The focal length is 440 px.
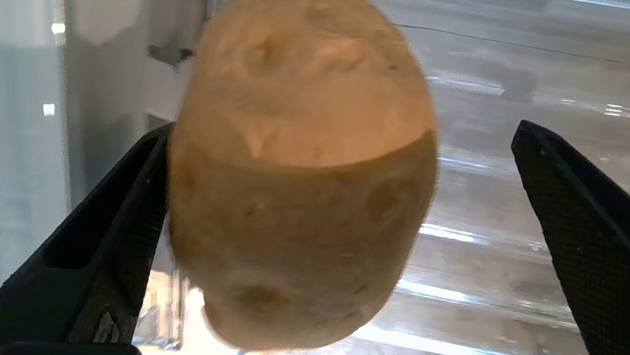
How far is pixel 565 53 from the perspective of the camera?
0.149 meters

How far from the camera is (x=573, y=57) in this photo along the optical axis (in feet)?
0.488

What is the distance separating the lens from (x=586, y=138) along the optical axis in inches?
6.34

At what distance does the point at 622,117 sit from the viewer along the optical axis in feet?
0.516

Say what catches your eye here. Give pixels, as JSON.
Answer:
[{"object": "potato", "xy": [303, 158]}]

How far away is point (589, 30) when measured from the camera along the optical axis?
5.65 inches
